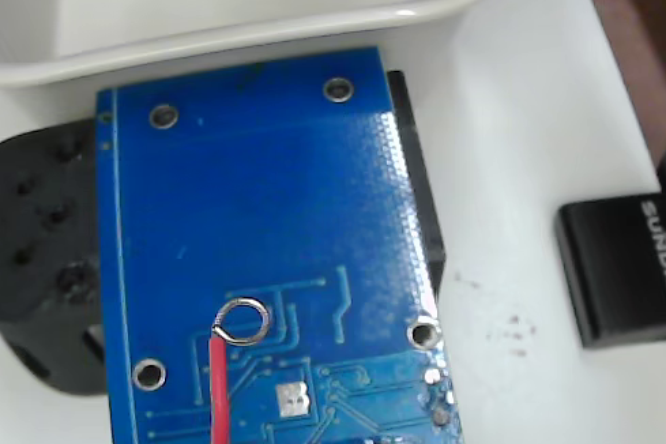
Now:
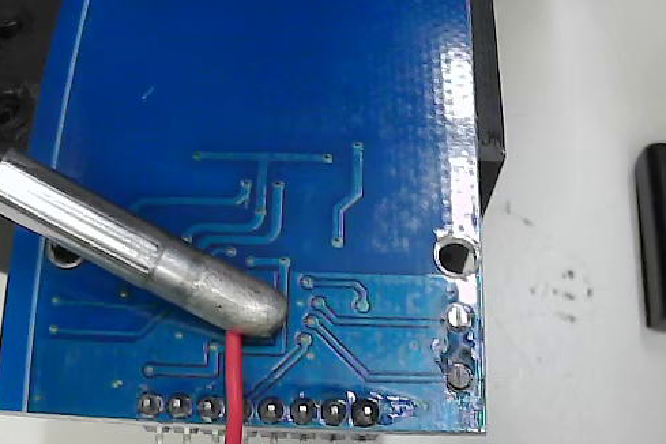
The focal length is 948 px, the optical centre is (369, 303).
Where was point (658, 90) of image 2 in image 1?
[564, 155]
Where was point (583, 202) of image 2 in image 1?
[516, 260]
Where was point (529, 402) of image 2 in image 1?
[500, 423]
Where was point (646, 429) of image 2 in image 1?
[595, 427]
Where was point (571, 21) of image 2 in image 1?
[484, 111]
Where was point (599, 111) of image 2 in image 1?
[518, 183]
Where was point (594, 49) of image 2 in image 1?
[507, 132]
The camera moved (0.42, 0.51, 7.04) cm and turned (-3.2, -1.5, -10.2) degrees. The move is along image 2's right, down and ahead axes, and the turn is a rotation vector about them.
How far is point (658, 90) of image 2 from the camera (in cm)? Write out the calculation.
Same point in image 1: (564, 155)
Lens distortion: too large to triangulate
Depth ≈ 26.4 cm
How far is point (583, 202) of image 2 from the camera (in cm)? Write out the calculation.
Same point in image 1: (516, 260)
Lens distortion: too large to triangulate
Depth ≈ 25.0 cm
